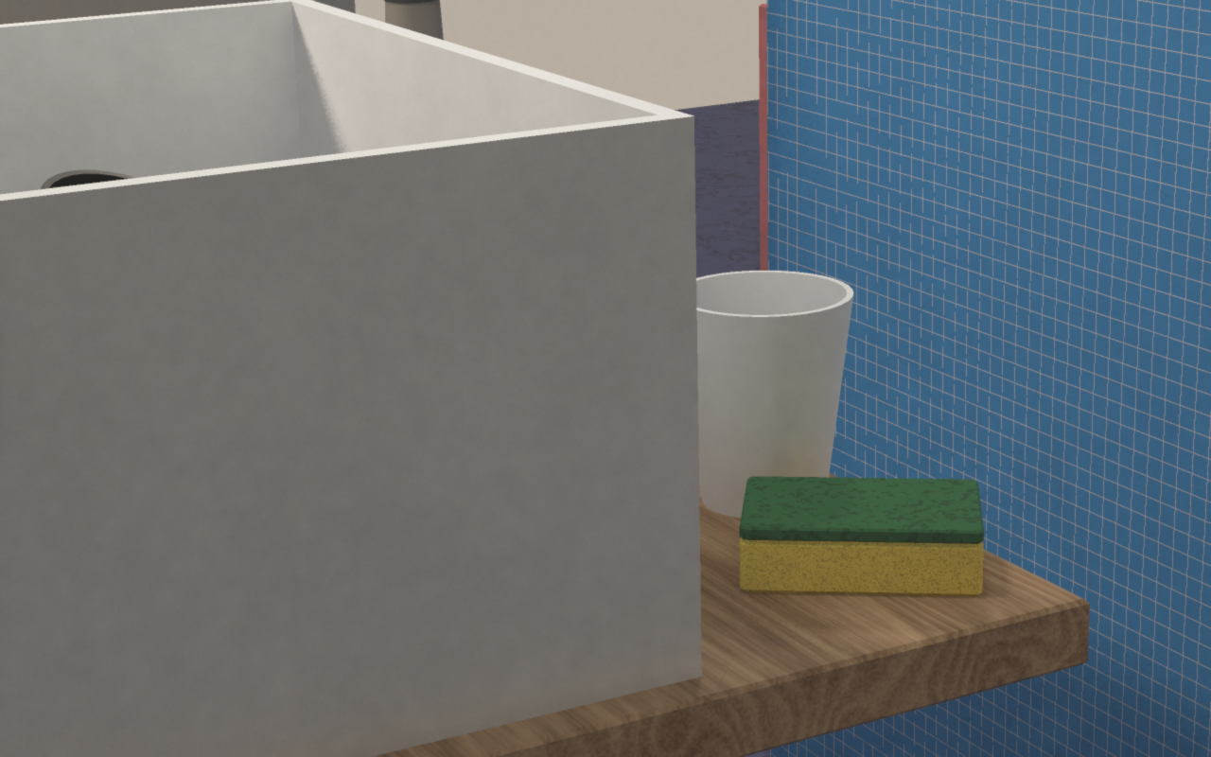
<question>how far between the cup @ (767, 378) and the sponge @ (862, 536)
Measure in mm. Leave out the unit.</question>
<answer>103</answer>
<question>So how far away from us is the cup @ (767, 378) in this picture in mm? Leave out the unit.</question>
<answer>1046</answer>
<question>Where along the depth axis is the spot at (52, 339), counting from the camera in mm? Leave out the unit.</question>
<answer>755</answer>
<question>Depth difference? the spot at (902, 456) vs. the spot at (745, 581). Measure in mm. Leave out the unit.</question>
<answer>730</answer>
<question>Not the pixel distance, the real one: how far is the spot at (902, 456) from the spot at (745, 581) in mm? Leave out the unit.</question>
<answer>748</answer>
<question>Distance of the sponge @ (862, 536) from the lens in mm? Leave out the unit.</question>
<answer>976</answer>
